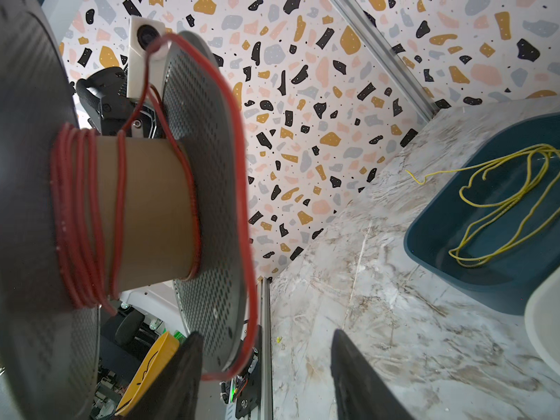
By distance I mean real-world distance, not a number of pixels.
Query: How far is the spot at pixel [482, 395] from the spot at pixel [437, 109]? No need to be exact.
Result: About 69 cm
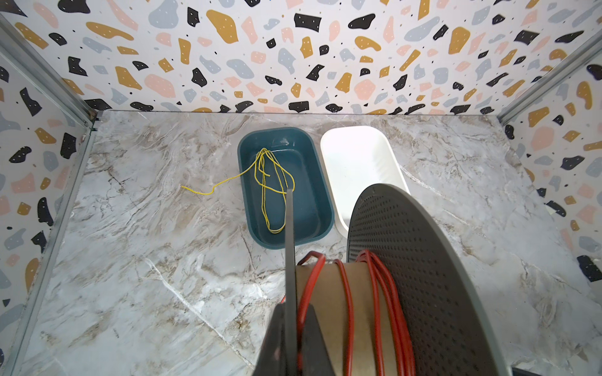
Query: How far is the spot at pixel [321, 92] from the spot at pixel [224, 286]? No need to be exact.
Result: About 48 cm
